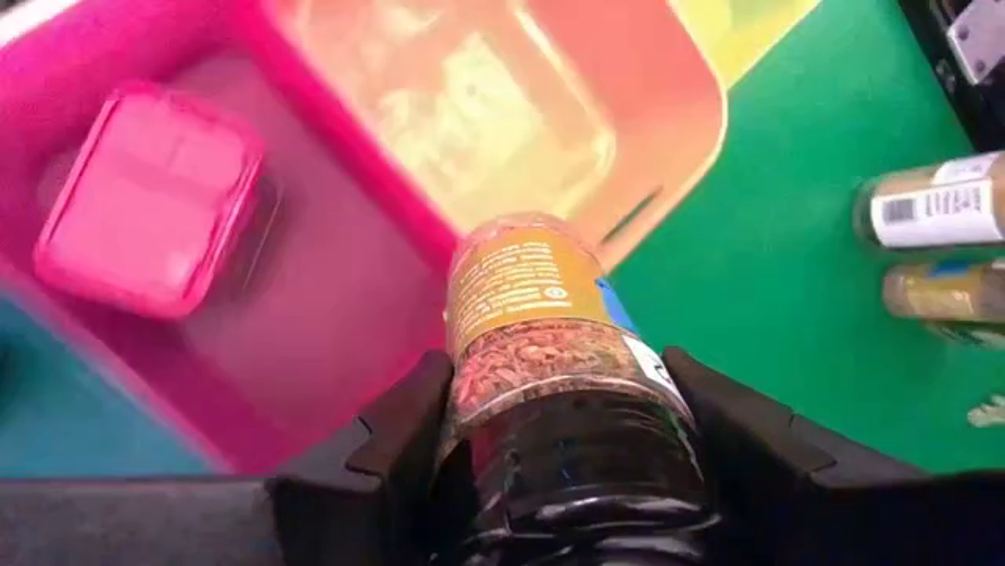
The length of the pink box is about 7 centimeters.
